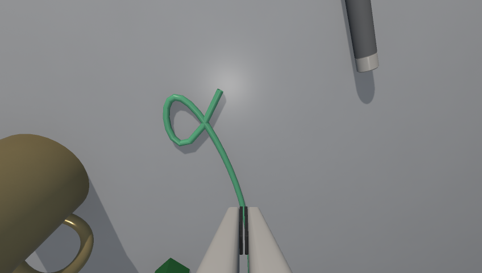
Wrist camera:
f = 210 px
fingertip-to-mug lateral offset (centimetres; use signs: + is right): -14.8
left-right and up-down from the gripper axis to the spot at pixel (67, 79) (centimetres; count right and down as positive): [-14.2, -5.9]
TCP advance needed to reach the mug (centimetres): 3.9
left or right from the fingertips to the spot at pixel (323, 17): right
